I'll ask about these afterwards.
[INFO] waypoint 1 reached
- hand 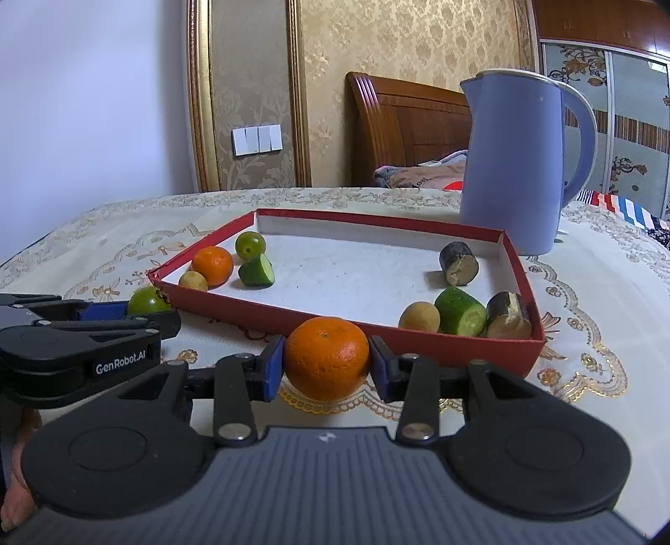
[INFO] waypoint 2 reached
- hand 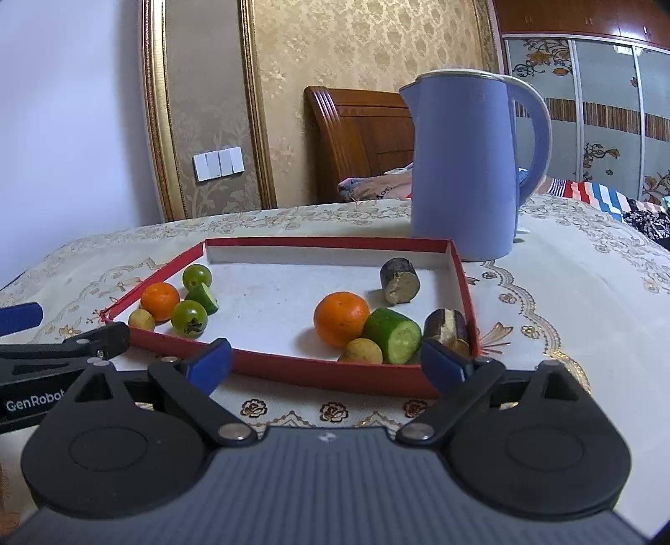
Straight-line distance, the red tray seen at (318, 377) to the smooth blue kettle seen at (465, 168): 281 millimeters.
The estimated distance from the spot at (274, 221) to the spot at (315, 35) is 1053 millimeters.
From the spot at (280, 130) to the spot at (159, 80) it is 515 millimeters.
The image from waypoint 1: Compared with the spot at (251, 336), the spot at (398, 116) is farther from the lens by 985 millimeters.
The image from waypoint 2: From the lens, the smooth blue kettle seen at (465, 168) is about 324 millimeters away.
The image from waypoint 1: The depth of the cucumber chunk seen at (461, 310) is 198 millimeters.
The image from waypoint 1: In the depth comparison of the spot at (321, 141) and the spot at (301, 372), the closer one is the spot at (301, 372).
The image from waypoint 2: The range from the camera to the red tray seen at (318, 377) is 190 millimeters.
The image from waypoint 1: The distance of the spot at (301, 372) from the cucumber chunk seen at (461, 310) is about 129 millimeters.
